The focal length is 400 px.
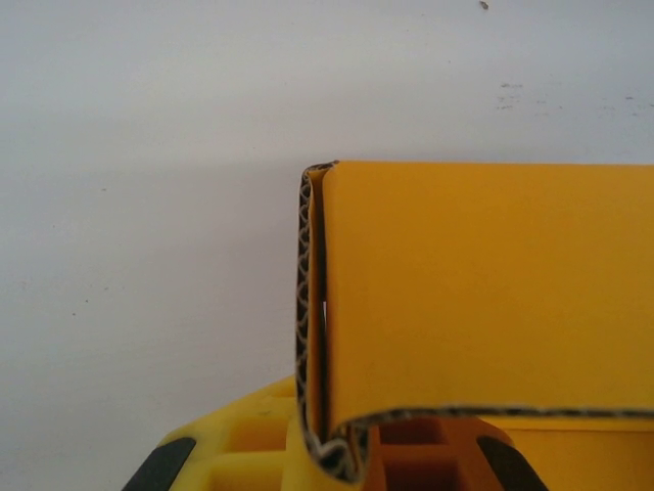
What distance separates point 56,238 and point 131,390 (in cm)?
9.8

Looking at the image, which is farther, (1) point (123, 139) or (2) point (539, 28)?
(2) point (539, 28)

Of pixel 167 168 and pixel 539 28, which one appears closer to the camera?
pixel 167 168

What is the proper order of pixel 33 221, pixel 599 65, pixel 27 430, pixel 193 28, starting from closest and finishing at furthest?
pixel 27 430, pixel 33 221, pixel 193 28, pixel 599 65

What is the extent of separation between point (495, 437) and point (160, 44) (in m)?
0.345

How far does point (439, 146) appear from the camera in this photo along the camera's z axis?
0.983 feet

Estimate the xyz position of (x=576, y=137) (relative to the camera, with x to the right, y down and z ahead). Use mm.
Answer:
(209, -89, 328)

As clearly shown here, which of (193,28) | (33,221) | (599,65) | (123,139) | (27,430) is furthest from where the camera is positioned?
(599,65)

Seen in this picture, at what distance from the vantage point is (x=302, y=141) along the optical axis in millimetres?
283

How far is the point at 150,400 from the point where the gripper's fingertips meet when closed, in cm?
13.5

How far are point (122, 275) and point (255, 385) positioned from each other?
0.095 m

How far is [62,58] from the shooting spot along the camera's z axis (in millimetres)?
288

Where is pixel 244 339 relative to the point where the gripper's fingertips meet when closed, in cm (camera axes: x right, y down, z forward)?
(-4.4, 1.5, 11.8)

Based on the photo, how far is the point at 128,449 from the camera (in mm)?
180

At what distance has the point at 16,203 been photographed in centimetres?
22.9

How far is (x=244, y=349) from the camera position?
20.8cm

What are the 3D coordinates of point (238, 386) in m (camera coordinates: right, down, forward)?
(-0.043, 0.070, 0.199)

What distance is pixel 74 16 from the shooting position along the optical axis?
0.310 metres

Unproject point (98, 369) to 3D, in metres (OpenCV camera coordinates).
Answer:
(-0.110, 0.060, 0.194)

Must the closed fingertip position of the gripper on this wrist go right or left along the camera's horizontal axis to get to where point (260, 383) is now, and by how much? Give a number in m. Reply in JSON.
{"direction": "left", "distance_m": 0.034}

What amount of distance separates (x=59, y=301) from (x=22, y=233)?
0.049 meters

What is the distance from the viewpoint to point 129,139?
0.262 metres

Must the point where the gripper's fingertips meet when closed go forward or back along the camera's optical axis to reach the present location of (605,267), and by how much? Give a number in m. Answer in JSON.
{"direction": "back", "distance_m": 0.021}

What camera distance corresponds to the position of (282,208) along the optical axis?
0.254m

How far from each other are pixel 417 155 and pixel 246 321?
0.561ft

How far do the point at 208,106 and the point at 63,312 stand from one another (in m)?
0.165

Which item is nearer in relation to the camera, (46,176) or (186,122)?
(46,176)
